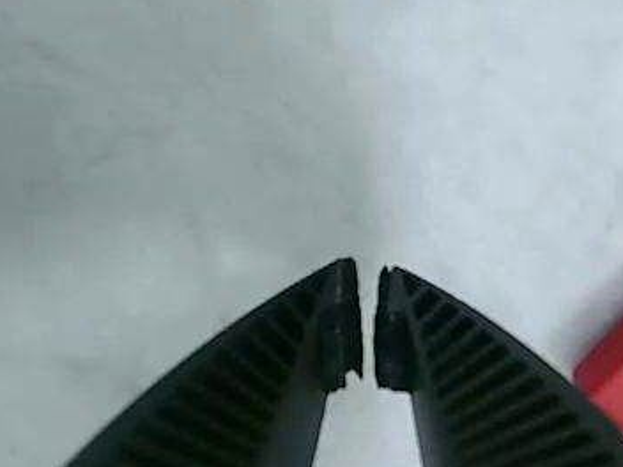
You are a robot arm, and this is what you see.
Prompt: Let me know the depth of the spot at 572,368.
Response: 129 millimeters

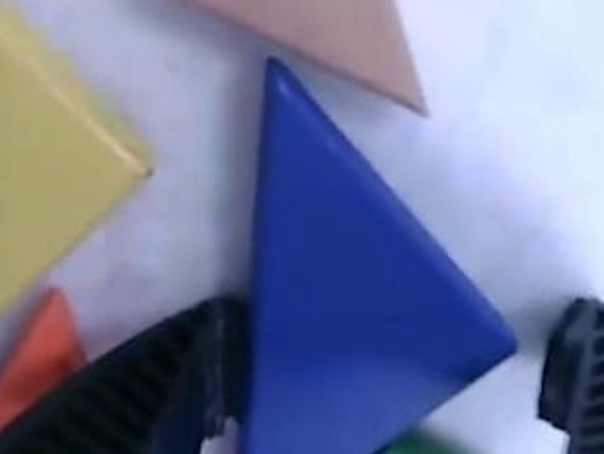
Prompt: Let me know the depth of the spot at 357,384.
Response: 112 millimeters

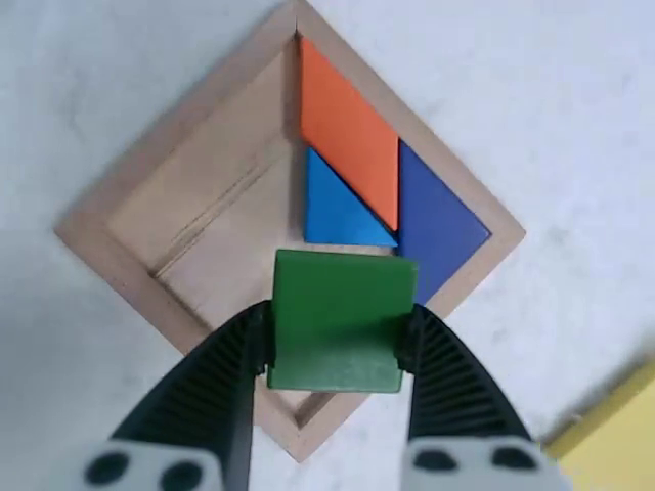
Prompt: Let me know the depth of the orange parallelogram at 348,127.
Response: 155 millimeters

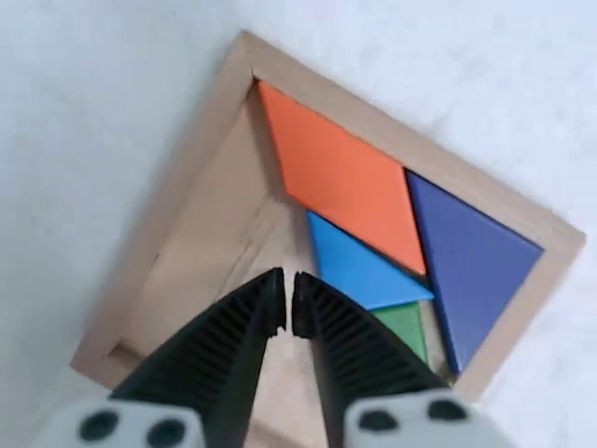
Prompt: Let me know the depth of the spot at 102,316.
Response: 134 millimeters

